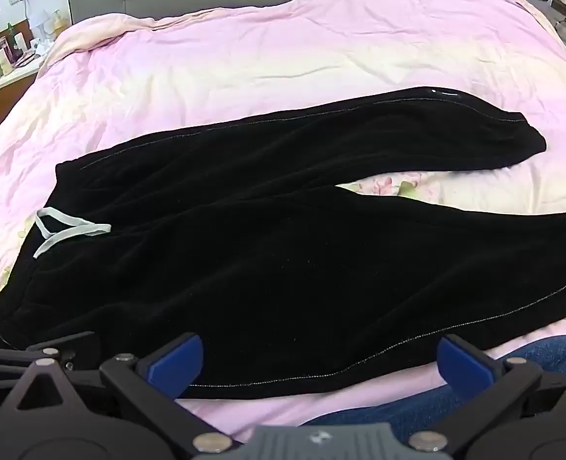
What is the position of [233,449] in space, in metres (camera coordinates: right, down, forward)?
(-0.010, 0.038, 0.055)

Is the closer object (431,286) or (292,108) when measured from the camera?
(431,286)

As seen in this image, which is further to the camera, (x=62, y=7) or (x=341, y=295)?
(x=62, y=7)

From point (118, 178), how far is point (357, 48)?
0.588 m

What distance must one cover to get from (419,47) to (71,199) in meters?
0.781

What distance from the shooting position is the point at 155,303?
0.415 meters

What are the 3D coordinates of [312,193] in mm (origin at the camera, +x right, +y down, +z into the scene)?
(38, -48, 467)

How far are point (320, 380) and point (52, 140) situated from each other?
2.414 ft

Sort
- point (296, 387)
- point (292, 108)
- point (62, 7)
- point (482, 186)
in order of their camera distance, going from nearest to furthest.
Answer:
point (296, 387)
point (482, 186)
point (292, 108)
point (62, 7)

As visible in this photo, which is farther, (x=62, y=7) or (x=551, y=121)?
(x=62, y=7)

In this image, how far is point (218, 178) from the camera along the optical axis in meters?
0.527

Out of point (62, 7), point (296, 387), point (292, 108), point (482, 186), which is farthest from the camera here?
point (62, 7)

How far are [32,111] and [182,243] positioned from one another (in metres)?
0.748

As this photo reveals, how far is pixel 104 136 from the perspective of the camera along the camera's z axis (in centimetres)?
64.6

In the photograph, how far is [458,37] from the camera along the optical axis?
0.720 m

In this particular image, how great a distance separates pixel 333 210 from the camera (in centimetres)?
44.6

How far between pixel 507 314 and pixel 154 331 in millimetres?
393

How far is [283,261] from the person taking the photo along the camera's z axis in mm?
414

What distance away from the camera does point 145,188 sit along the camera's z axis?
21.06 inches

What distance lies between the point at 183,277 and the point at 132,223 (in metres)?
0.144

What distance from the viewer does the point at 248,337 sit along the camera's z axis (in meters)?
0.368

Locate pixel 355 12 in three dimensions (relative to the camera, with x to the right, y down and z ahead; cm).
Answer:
(18.4, -61.8, 87.5)

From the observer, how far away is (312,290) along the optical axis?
1.278 feet
